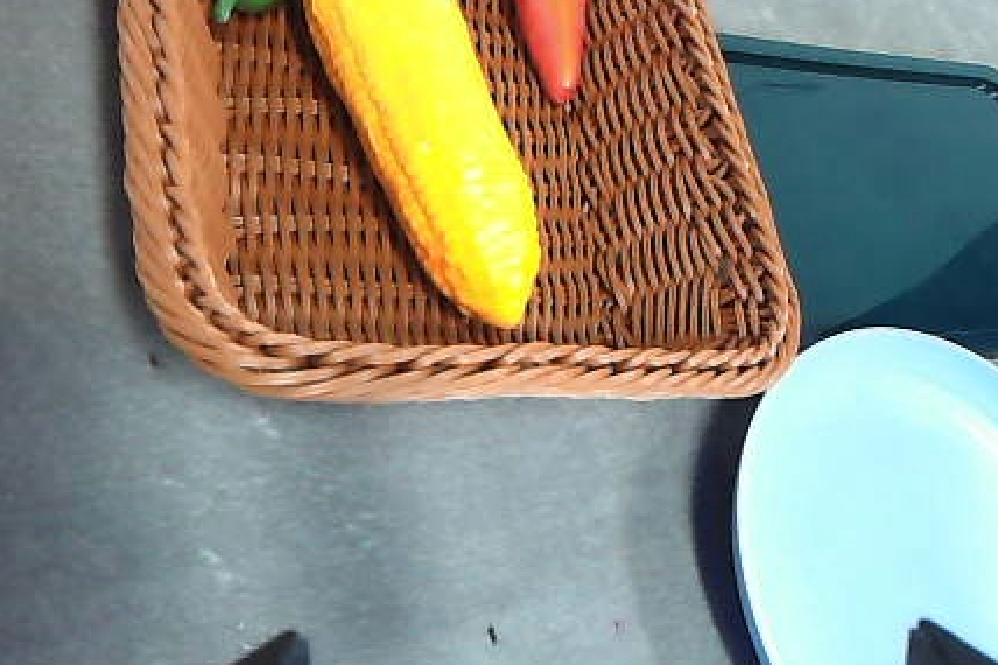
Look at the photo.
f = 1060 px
**Question:** Suppose the basket at (178, 236) gets bumped leftward in the photo. Does that move it toward the centre?
**Answer:** no

**Question:** Were the basket at (178, 236) exchanged with an item placed at the very middle of the picture, in which direction, left or right, would the basket at (178, 236) be carried?
**Answer:** right

**Question:** Gripper's trailing side when heading for the corn at (425, 120), camera view: left or right?
**Answer:** right

